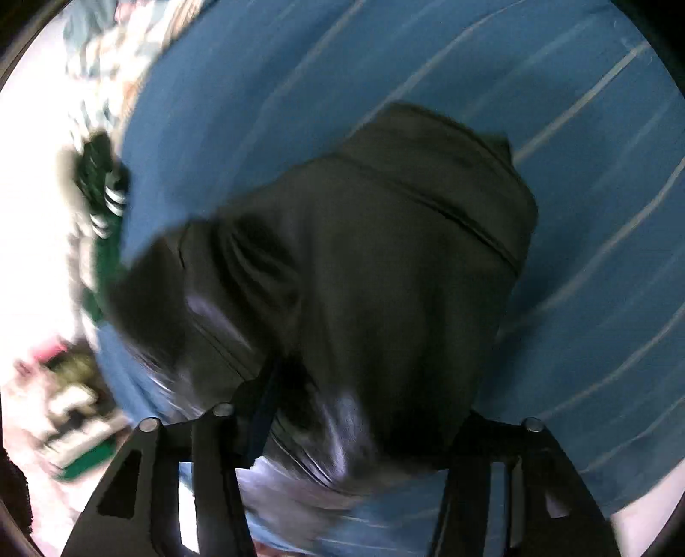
How far away does the dark grey-black garment located at x=364, y=266 sit from the point where this was shot, in inches? Answer in JSON.
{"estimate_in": 3.5}
Which is more close to camera, the surface at x=402, y=230 or the surface at x=213, y=359? Answer in JSON.
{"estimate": "surface at x=402, y=230"}
Depth of the surface at x=250, y=404 from the viewer, in inches? Answer in JSON.
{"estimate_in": 3.1}
Depth of the surface at x=417, y=370 from the viewer, in inches? Answer in JSON.
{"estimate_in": 3.1}
What distance separates the surface at x=404, y=147 from the camera, in inches? Answer in JSON.
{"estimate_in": 3.6}
I need to know: is the surface at x=398, y=145 over 1.6 inches from the camera? Answer in JSON.
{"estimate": true}
The surface at x=422, y=93 — depth, in inches? Answer in JSON.
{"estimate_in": 4.3}
